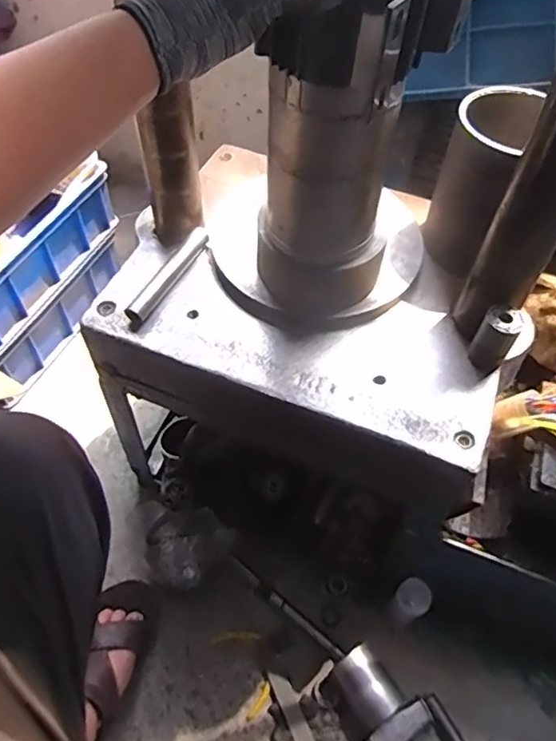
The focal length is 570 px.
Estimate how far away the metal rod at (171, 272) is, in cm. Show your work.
Endpoints: (206, 229), (129, 322)
Physical size ≈ 14.5 cm
Size in the image = √((206 - 129)² + (322 - 229)²) = 121 px
Distance = focal length · physical size / size in the image = 570 · 14.5 / 121 = 68.3 cm
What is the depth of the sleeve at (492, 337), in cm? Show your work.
Endpoints: (513, 309), (477, 372)
Physical size ≈ 7.8 cm
Size in the image = √((513 - 477)² + (372 - 309)²) = 73 px
Distance = focal length · physical size / size in the image = 570 · 7.8 / 73 = 60.9 cm
